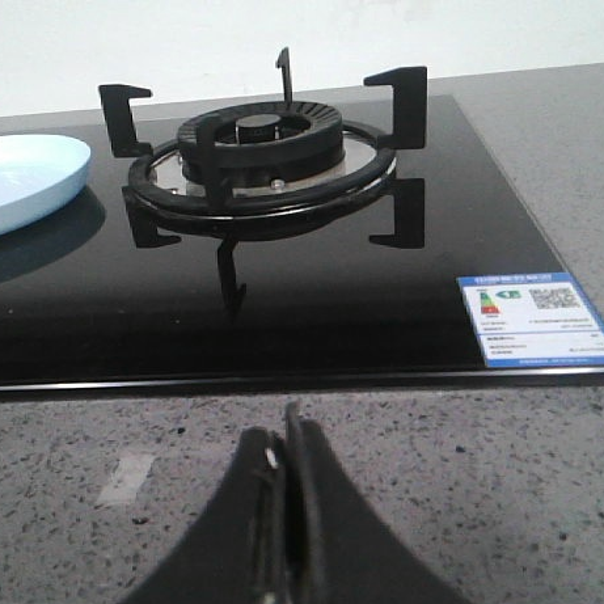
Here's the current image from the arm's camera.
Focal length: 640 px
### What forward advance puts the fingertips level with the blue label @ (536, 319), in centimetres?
13.2

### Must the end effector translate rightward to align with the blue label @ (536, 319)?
Yes

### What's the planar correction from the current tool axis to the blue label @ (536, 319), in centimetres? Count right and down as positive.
9.7, 2.3

